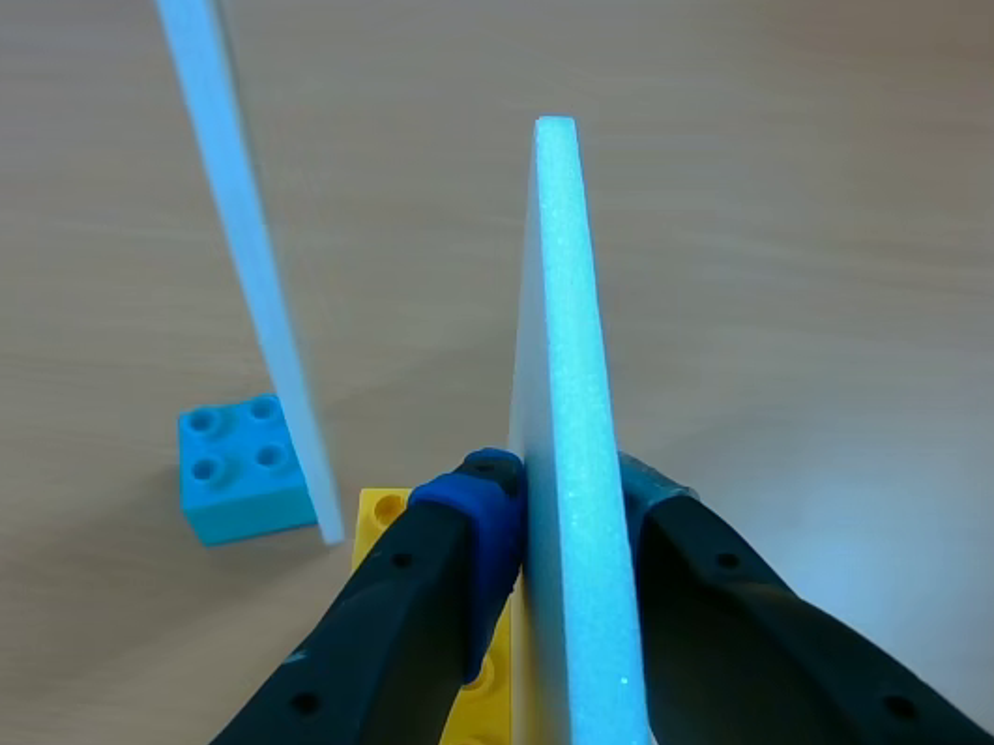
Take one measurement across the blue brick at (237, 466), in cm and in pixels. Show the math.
Actual size ≈ 3.5 cm
Opposite edges: (225, 408), (253, 536)
Apparent size = √((253 − 225)² + (536 − 408)²) = 131 px
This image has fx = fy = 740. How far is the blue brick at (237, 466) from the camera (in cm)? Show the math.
Depth = focal length × actual size ÷ apparent size = 740 × 3.5 ÷ 131 = 19.8 cm
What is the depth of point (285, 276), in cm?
26.3
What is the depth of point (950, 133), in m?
0.341
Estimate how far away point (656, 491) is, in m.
0.103
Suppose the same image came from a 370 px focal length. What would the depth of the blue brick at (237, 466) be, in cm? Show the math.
Depth = focal length × actual size ÷ apparent size = 370 × 3.5 ÷ 131 = 9.9 cm
